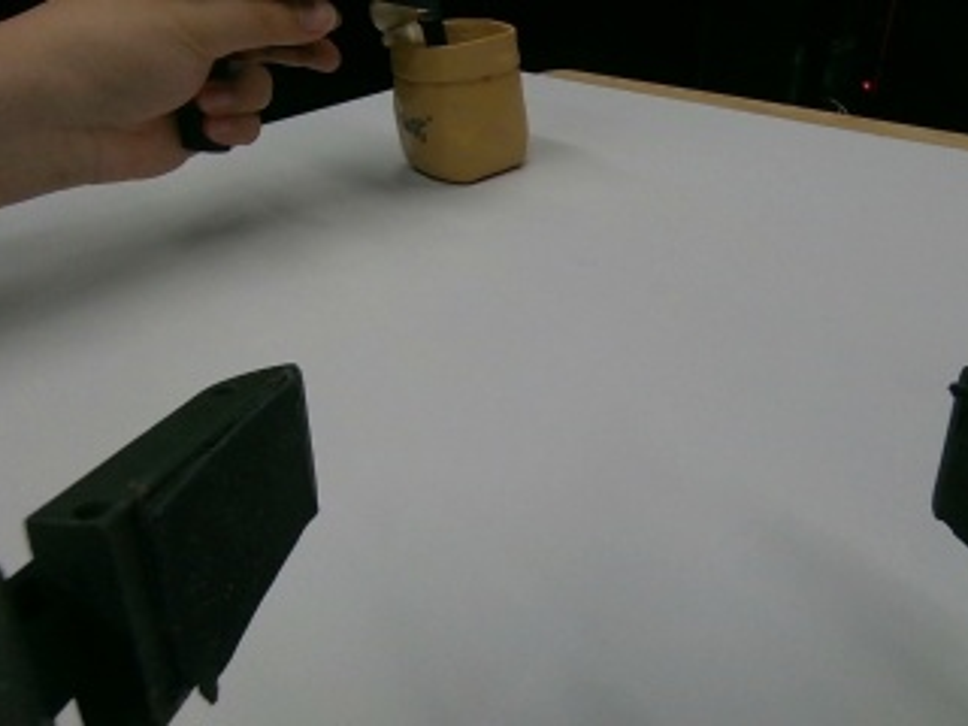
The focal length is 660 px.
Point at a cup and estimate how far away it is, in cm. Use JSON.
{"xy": [455, 80], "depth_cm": 35.5}
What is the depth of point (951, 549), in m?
0.16
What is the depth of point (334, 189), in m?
0.39
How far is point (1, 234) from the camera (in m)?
0.37
